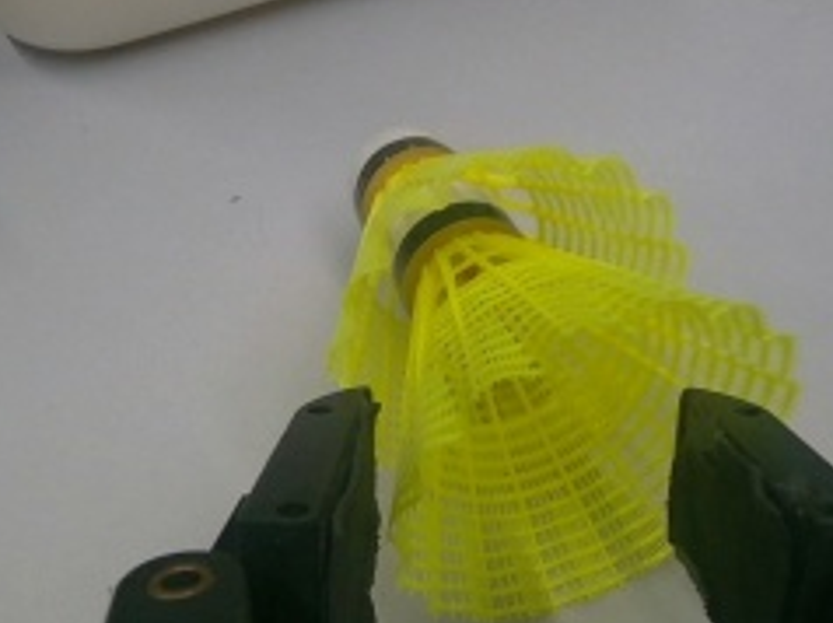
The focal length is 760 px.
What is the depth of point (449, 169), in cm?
13.8
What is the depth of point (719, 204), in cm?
19.2
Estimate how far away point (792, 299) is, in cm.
17.4
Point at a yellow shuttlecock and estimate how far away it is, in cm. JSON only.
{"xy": [526, 337], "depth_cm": 9.5}
